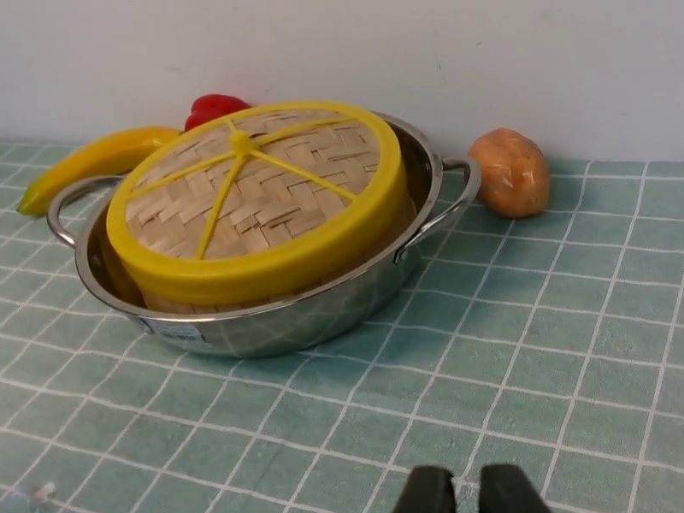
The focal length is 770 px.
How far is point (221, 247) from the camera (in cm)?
51.3
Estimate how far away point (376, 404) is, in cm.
50.5
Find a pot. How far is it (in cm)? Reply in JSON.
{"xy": [278, 327], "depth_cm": 50.6}
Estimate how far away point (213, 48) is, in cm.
71.9
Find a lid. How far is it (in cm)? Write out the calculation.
Location: (251, 206)
Edge pixels: (118, 254), (399, 151)
Size in pixels = √((399 − 118)² + (254 − 151)²) = 299 px
Actual size ≈ 20.9 cm
Depth = focal length × actual size / size in pixels = 770 × 20.9 / 299 = 53.8 cm
